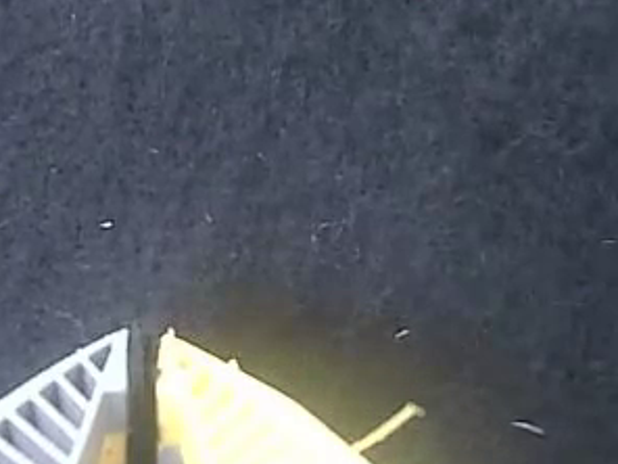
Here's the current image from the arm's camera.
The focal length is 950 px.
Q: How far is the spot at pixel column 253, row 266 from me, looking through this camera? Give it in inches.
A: 5.5 inches
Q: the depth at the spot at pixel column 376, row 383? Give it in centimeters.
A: 13.8 centimeters
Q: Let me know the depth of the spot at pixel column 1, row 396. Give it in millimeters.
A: 138 millimeters
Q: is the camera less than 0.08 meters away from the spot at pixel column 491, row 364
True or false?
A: False
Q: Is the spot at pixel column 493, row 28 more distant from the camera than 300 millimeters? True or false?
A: False
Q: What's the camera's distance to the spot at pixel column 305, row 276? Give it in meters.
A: 0.140 meters
